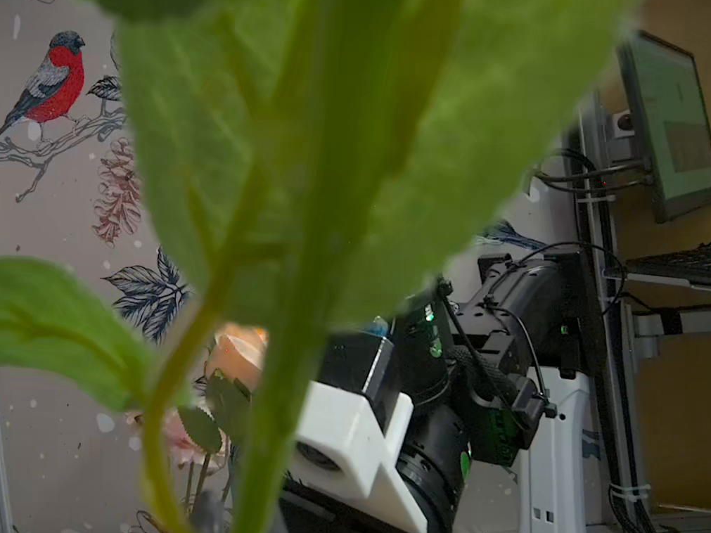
The scene depth at the surface at [418, 479] is 0.250 m.
From the viewpoint of this photo, the surface at [523, 264] is 0.517 m away.
The distance between the lens and the surface at [580, 498] is 0.525 m.
Measured point to point, the surface at [626, 379] and the surface at [523, 264] are 0.415 m apart.
The distance between the lens and the surface at [11, 460] is 0.729 m.
